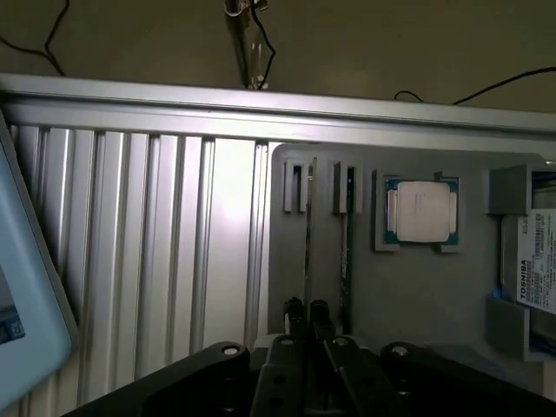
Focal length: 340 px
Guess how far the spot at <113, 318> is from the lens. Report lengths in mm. 246
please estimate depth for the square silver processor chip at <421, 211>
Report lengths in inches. 9.2
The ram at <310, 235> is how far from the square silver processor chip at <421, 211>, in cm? 7.8
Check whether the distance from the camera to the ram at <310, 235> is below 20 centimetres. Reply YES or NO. NO.
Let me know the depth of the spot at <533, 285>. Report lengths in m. 0.212
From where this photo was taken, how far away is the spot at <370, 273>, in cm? 24.5
